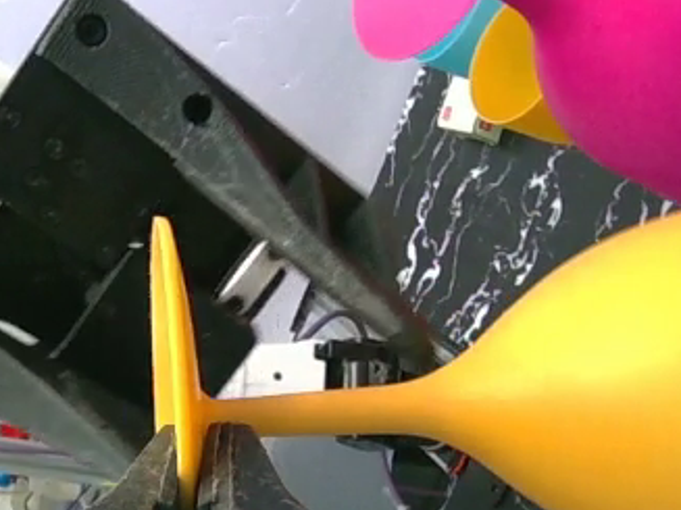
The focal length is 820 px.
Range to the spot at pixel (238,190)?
About 7.4 in
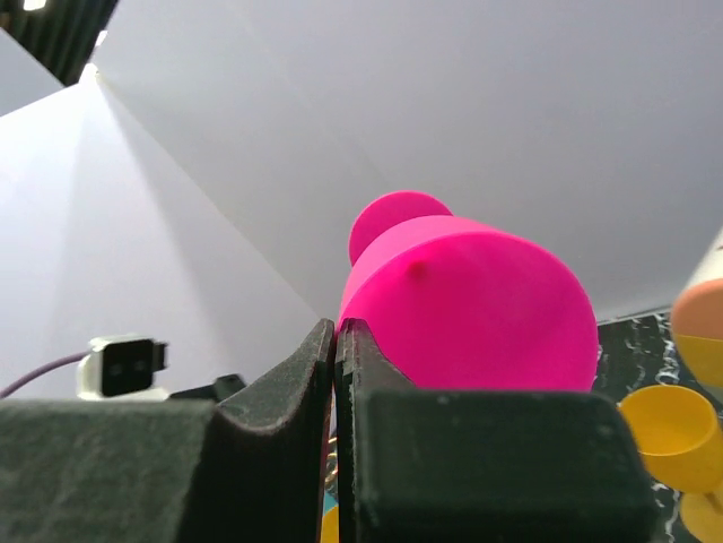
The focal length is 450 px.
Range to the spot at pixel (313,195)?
About 36.7 in
